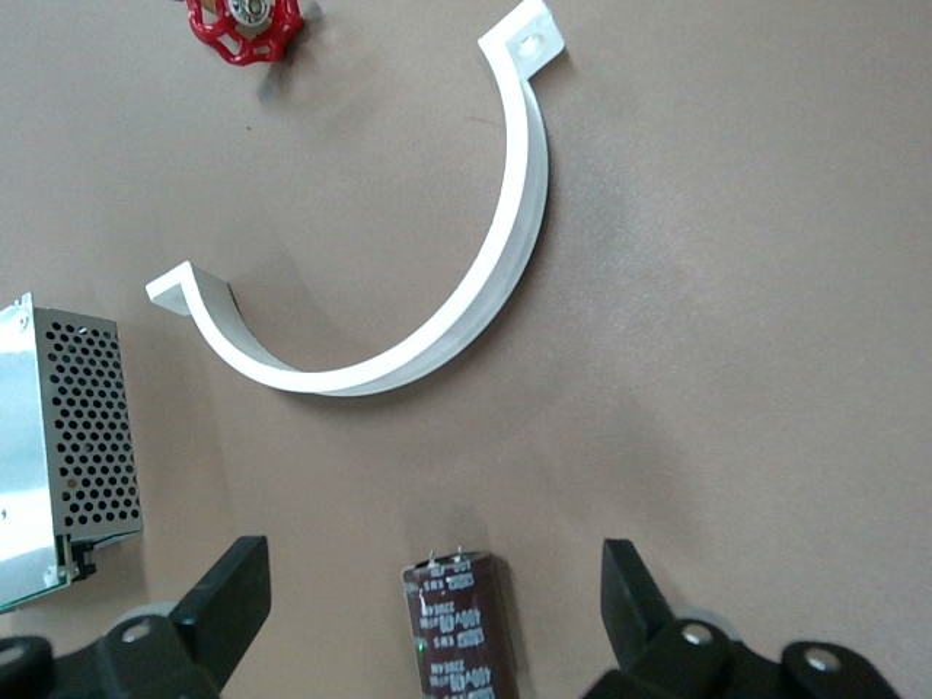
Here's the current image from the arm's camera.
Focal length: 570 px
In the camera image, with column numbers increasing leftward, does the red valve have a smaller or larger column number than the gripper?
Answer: larger
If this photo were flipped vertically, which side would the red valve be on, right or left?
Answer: left
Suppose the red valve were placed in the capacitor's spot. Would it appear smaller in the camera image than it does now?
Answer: no
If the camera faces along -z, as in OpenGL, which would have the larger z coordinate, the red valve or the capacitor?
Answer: the capacitor
